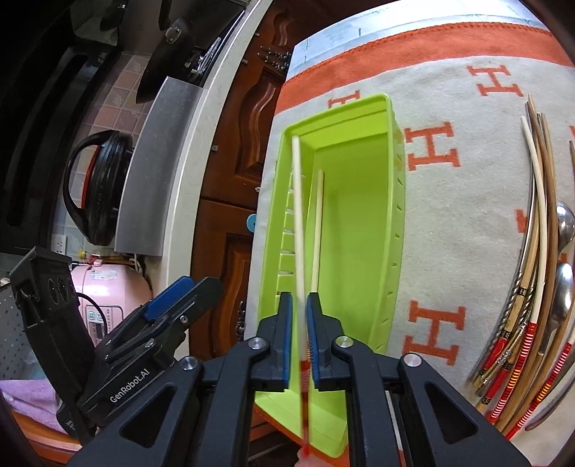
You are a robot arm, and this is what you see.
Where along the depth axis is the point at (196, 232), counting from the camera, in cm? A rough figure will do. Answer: 34
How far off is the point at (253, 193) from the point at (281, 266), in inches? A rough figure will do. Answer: 10
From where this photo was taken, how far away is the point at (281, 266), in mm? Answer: 216
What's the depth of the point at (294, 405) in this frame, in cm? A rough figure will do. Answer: 20
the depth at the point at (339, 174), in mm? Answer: 208
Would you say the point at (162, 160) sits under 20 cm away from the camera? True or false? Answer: False.
